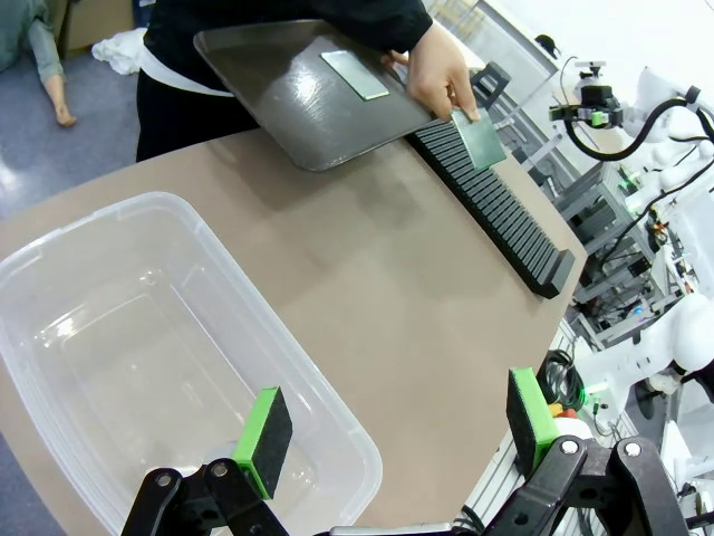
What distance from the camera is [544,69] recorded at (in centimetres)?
317.8

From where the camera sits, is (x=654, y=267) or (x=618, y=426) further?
(x=654, y=267)

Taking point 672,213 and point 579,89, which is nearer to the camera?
point 579,89

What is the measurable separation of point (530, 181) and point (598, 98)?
361 millimetres

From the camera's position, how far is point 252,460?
0.100 m

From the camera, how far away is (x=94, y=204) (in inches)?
15.57

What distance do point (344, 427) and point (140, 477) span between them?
0.640ft

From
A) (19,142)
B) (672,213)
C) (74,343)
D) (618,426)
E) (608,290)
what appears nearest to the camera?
(74,343)

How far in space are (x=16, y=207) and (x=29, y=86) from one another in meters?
0.750

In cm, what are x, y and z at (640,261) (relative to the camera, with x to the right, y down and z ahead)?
(181.6, -7.7, 214.7)

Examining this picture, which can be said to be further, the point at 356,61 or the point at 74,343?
the point at 356,61

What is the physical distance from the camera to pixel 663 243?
2065 mm

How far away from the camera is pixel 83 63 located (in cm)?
155.2

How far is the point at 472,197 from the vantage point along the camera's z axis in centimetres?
77.3

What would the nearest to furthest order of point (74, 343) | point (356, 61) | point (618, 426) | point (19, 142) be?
point (74, 343), point (356, 61), point (618, 426), point (19, 142)

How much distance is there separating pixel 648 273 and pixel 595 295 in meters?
0.417

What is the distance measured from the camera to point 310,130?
500mm

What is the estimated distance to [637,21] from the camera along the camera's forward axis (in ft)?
8.090

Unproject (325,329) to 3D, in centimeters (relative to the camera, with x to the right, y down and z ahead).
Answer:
(-3.8, 6.7, 48.1)

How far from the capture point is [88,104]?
1472mm

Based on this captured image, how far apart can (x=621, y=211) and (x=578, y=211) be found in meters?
0.331

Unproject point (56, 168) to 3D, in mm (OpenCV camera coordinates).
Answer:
(-1211, -426, 1271)

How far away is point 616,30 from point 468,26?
1495mm
